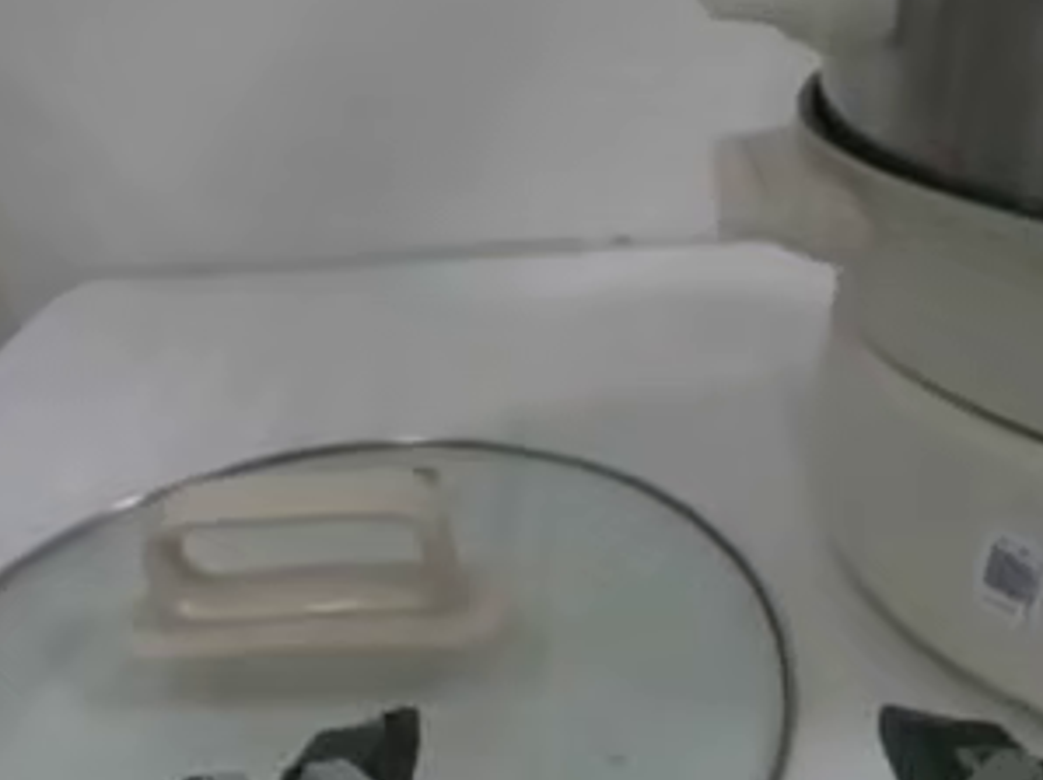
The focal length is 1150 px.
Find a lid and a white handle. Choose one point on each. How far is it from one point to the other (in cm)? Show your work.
Lid: pixel (484, 582), depth ~ 34.8 cm
White handle: pixel (397, 606), depth ~ 33.9 cm
Offset across the image ~ 2.6 cm
Depth offset = 34.8 - 33.9 = 0.9 cm
Straight-line distance = sqrt(offset across the image**2 + depth offset**2) = sqrt(2.6**2 + 0.9**2) = 2.8 cm
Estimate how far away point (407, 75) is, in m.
0.630
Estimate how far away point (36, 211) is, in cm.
66.4
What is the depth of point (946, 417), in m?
0.309
